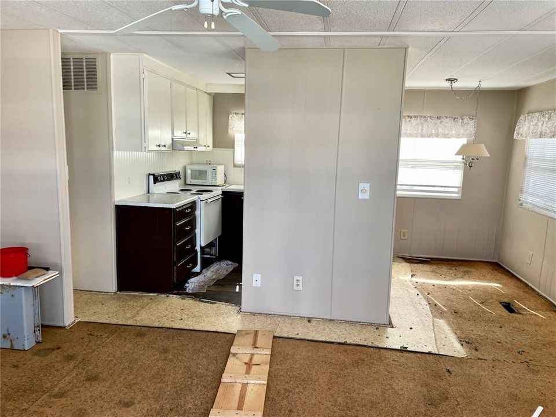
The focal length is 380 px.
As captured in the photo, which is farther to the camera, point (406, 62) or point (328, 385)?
point (406, 62)

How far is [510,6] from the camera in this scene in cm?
204

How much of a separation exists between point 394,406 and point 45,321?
265 cm

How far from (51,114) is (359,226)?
8.20 ft

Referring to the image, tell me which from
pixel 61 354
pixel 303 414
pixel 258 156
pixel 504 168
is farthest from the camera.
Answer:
pixel 504 168

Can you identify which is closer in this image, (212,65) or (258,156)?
(258,156)

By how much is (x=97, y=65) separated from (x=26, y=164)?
3.82ft

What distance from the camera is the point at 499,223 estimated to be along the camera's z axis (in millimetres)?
5059

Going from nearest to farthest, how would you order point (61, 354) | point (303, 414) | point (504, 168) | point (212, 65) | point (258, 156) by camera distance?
point (303, 414) → point (61, 354) → point (258, 156) → point (212, 65) → point (504, 168)

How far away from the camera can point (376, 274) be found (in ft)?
10.4

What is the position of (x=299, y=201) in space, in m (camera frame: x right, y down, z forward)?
(0.18, -0.06, 3.15)

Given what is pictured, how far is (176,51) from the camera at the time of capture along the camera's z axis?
10.6 ft

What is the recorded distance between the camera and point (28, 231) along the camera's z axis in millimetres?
2916

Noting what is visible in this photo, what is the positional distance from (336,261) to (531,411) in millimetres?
1570

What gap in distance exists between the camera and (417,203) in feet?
17.1

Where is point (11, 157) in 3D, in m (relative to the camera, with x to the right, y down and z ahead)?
(-2.00, -0.38, 2.84)

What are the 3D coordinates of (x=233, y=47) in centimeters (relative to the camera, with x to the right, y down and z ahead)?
(-36, -128, 300)

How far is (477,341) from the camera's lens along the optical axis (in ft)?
9.70

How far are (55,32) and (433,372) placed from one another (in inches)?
139

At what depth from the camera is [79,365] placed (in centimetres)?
250

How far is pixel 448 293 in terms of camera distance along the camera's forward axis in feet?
13.0

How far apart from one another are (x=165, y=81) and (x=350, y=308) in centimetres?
289

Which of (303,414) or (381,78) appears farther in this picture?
(381,78)
